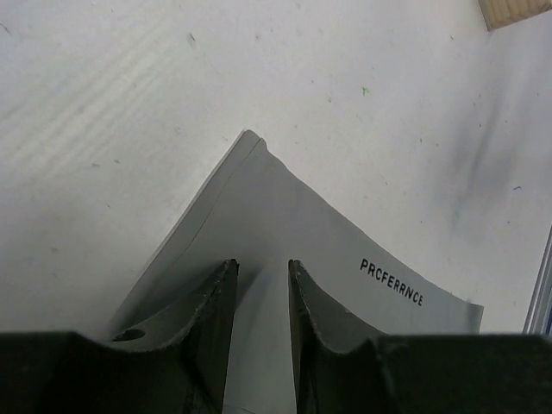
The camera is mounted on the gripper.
Looking through the camera, the grey cloth at pixel (293, 207) is about 174 mm away.
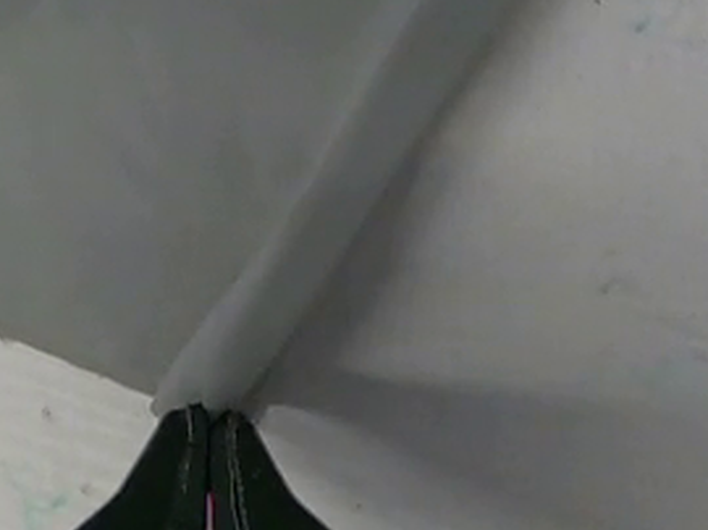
Looking through the camera, the spot at pixel (24, 405) is about 182 mm away.
